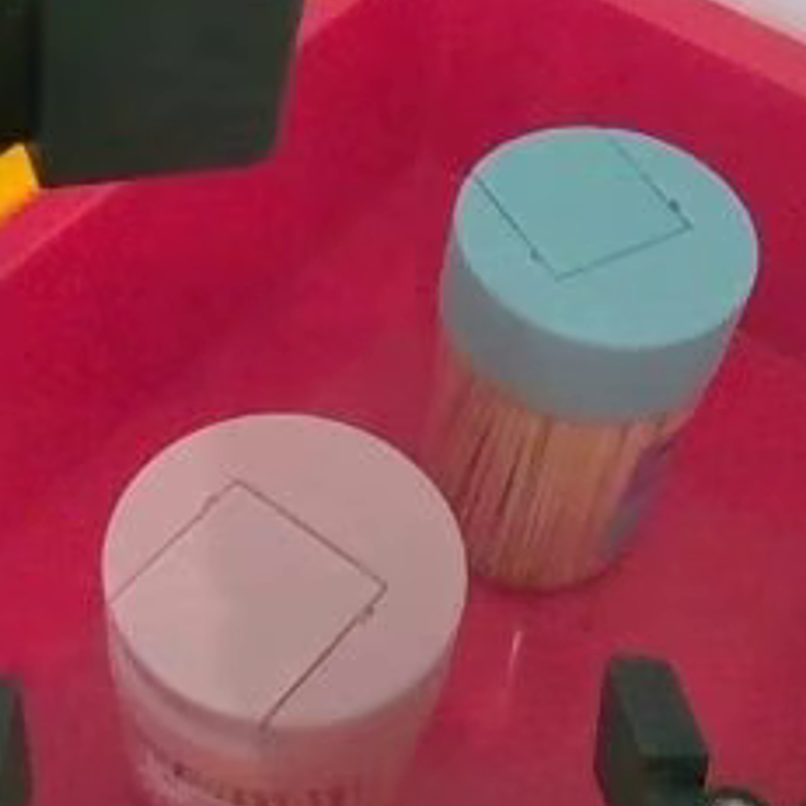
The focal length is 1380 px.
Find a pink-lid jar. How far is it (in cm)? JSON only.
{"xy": [287, 615], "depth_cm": 18.2}
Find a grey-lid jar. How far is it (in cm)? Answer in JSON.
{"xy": [594, 273], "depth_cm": 21.9}
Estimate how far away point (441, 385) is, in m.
0.250
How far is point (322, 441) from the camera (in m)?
0.199
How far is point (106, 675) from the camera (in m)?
0.266
